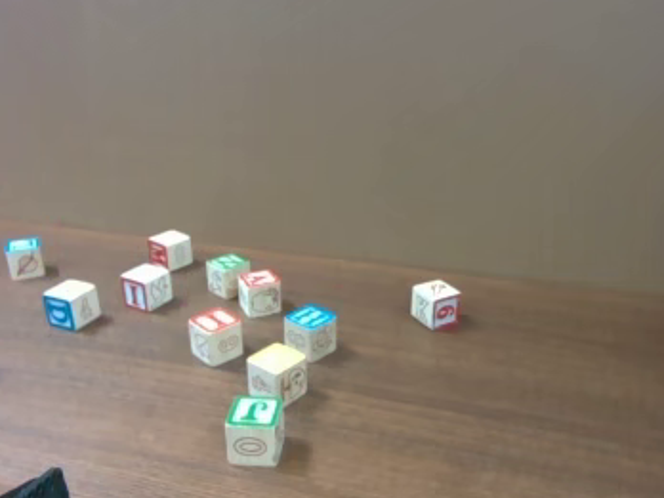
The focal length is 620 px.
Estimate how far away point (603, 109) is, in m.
0.539
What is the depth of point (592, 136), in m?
0.551
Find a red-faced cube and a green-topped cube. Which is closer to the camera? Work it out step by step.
Red-faced cube: pixel (435, 296), depth ≈ 51.7 cm
Green-topped cube: pixel (256, 411), depth ≈ 36.5 cm
Depths: 36.5 < 51.7
Closer: green-topped cube
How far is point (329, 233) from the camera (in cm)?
65.3
